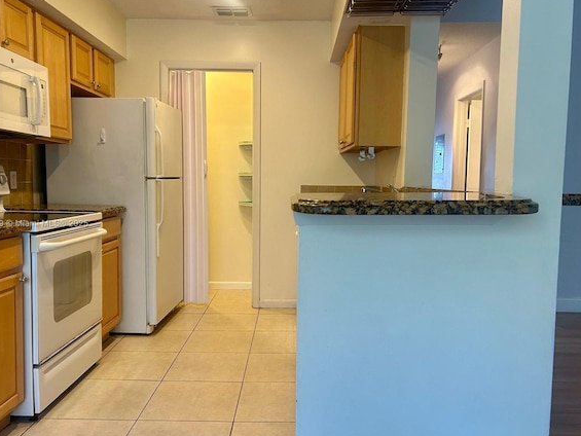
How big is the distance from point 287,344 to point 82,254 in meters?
1.41

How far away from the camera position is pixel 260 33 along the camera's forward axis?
12.4ft

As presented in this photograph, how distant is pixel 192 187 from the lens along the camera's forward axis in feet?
12.9

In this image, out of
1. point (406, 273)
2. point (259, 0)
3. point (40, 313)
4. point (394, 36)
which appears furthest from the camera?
point (259, 0)

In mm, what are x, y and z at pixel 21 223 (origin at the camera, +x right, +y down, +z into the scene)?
(-1141, 24, 1944)

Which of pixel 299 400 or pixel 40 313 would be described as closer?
pixel 299 400

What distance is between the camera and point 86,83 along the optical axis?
10.7 feet

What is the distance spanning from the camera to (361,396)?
4.61 feet

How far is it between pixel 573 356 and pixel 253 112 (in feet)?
9.35

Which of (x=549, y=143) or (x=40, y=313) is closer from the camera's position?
(x=549, y=143)

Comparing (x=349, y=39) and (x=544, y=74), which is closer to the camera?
(x=544, y=74)

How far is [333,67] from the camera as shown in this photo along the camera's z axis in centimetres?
379

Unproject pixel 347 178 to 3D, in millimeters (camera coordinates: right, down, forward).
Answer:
(475, -332, 3889)

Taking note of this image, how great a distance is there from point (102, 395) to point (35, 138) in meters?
1.56

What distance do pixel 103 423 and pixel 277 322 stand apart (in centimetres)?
168

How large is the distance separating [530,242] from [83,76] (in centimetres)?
302

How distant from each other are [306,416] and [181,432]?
83 cm

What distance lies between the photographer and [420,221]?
1.37 meters

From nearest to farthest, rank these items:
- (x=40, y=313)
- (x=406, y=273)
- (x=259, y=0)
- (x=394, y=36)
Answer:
1. (x=406, y=273)
2. (x=40, y=313)
3. (x=394, y=36)
4. (x=259, y=0)

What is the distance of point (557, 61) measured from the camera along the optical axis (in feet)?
4.57

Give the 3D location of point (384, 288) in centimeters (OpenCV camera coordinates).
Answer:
(28, 21, 138)

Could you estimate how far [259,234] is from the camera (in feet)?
12.9

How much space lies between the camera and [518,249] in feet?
4.54
